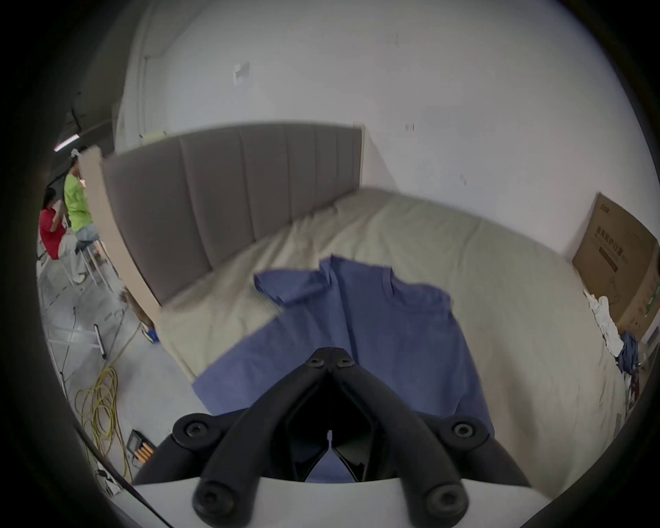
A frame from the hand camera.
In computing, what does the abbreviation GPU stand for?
Graphics processing unit

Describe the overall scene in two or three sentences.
A black gripper points toward a bed with a pale greenish-beige cover, where a blue garment is laid out. The bed has a grey padded headboard and stands by a plain white wall. People are sitting in the background on the left, and a brown box is on the right.

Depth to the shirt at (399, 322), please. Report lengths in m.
Looks like 0.337 metres.

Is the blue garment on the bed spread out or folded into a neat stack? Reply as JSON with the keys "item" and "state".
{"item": "blue garment", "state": "spread out"}

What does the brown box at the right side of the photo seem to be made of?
It seems to be made of cardboard.

